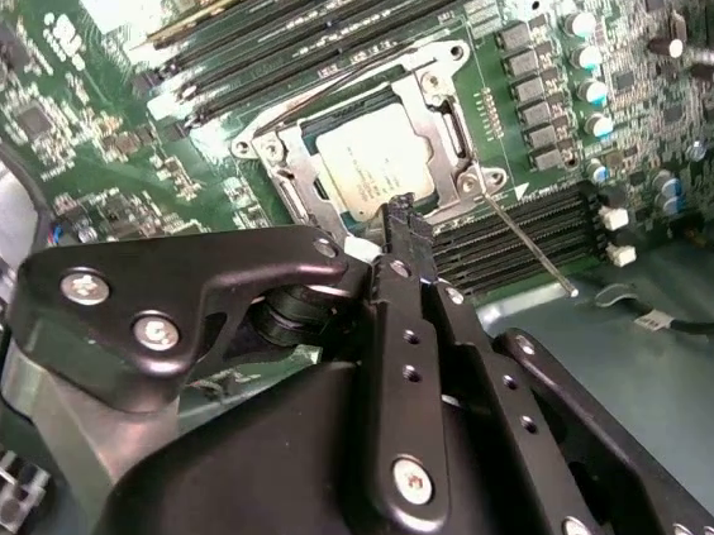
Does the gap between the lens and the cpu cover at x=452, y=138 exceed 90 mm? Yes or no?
yes

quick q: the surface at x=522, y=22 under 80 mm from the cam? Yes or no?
no

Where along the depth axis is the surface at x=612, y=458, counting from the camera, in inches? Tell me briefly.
Seen from the camera, the surface at x=612, y=458 lies at a depth of 3.8 in.

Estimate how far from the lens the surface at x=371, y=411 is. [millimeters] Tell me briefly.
In this image, the depth of the surface at x=371, y=411 is roughly 74 mm.

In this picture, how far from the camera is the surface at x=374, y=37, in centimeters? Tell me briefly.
The estimated depth of the surface at x=374, y=37 from the camera is 18.6 cm.

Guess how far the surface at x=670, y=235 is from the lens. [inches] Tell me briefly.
The estimated depth of the surface at x=670, y=235 from the camera is 9.1 in.

